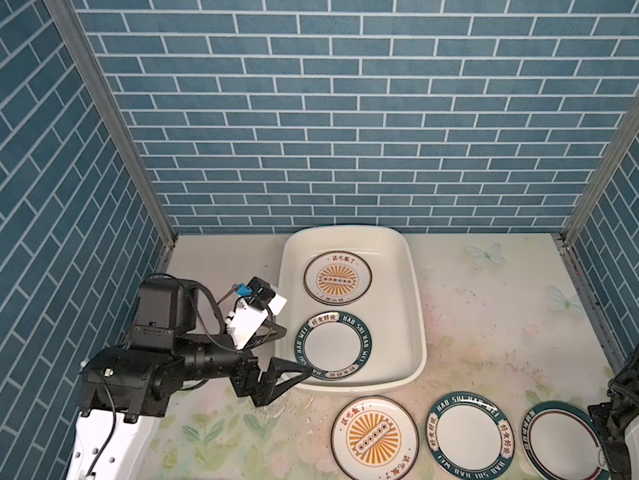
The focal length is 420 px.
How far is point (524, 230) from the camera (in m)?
1.271
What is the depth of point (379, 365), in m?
0.965
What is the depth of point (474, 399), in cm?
90.7
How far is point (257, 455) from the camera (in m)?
0.846
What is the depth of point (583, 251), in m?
1.219
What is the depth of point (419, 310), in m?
0.962
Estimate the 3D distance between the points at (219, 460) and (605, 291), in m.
1.031
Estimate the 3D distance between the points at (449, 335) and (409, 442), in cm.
28.0
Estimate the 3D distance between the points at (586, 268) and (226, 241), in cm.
104.8
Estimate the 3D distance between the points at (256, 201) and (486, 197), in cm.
64.4
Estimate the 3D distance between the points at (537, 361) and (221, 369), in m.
0.758
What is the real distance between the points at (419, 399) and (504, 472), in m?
0.212
